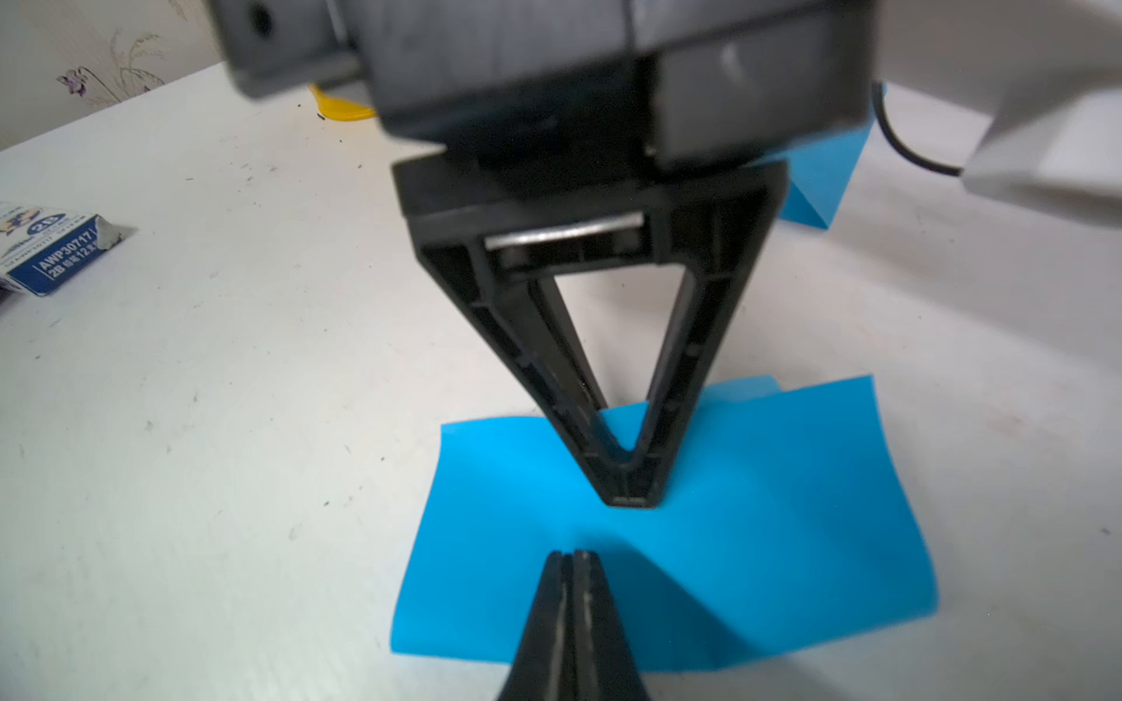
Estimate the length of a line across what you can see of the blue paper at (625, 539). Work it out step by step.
Actual size ≈ 13.0 cm
Edge pixels: (406, 574), (905, 496)
Size in pixels = √((905 − 406)² + (574 − 496)²) = 505 px
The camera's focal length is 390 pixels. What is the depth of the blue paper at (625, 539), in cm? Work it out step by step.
Distance = focal length × actual size ÷ size in pixels = 390 × 13.0 ÷ 505 = 10.0 cm
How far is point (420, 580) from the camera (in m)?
0.104
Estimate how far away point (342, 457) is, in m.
0.129
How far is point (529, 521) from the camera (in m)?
0.109
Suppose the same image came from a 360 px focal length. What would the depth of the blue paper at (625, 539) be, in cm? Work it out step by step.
Distance = focal length × actual size ÷ size in pixels = 360 × 13.0 ÷ 505 = 9.3 cm
